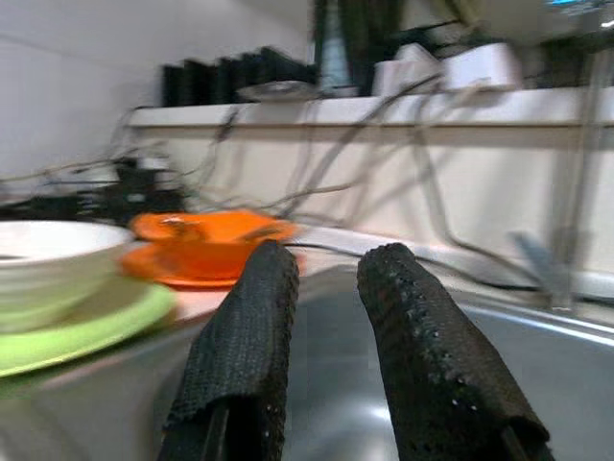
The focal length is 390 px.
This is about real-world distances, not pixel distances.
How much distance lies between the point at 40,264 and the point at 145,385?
0.360ft

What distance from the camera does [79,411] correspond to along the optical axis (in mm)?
219

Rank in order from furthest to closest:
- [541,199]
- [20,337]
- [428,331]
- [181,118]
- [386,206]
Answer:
[181,118], [386,206], [541,199], [20,337], [428,331]

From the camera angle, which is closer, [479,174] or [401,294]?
[401,294]

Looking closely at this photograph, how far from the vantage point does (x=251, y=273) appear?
0.082 meters

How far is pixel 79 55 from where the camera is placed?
32.92 inches

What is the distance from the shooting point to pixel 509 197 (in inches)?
19.35

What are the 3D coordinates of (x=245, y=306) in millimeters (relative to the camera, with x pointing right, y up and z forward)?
(-11, -14, 70)

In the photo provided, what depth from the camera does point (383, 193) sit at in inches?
23.38

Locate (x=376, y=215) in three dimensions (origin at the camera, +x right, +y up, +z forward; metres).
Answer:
(0.109, 0.018, 0.604)

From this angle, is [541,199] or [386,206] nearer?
[541,199]

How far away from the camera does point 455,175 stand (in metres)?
0.528

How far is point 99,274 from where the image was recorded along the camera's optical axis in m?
0.312

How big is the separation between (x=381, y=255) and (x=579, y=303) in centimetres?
42.7

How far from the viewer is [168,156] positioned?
87.7cm

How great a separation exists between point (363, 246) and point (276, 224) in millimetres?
170

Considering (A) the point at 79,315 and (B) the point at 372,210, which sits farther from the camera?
(B) the point at 372,210

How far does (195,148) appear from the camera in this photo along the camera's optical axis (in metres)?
0.839

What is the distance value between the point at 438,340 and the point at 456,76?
484 mm

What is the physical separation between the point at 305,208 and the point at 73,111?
1.874 ft

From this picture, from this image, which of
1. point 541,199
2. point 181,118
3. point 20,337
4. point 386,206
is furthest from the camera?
point 181,118

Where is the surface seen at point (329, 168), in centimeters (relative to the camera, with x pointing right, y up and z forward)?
(3.8, 9.7, 64.2)

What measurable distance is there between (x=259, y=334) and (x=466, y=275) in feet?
1.635
